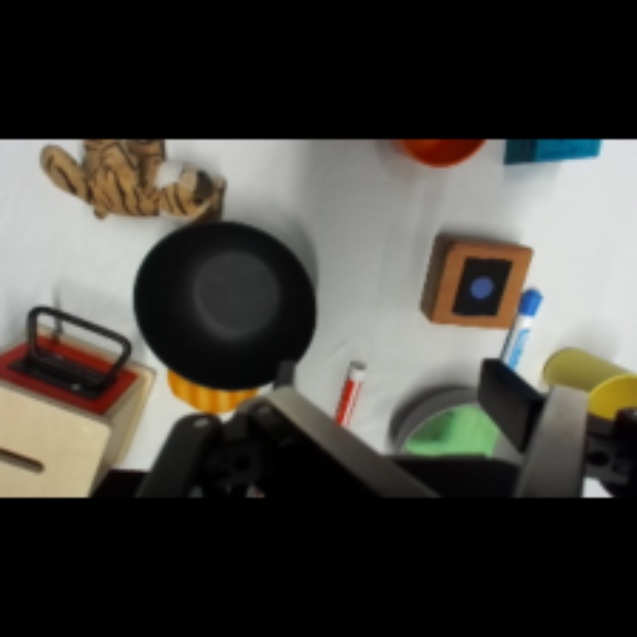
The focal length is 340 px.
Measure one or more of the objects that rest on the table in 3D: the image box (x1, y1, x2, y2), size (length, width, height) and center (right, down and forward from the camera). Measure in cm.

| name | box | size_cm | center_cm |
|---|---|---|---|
| tiger plush toy | [40, 139, 228, 222] | [13.1, 6.8, 7.1] | [-15.8, -12.8, 31.8] |
| brown wooden box | [421, 236, 535, 330] | [9.6, 9.0, 4.2] | [16.3, -4.0, 37.0] |
| red marker | [336, 364, 367, 427] | [8.1, 2.2, 1.8] | [3.9, 9.5, 43.0] |

